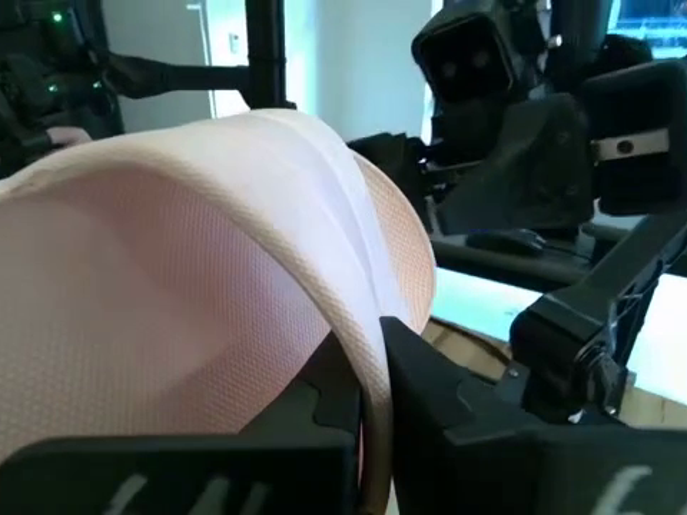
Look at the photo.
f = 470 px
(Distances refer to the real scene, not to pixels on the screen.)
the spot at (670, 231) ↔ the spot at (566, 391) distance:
20 centimeters
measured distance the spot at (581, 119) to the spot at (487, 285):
63 centimeters
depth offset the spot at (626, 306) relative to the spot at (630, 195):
24 centimeters
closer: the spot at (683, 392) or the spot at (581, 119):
the spot at (581, 119)
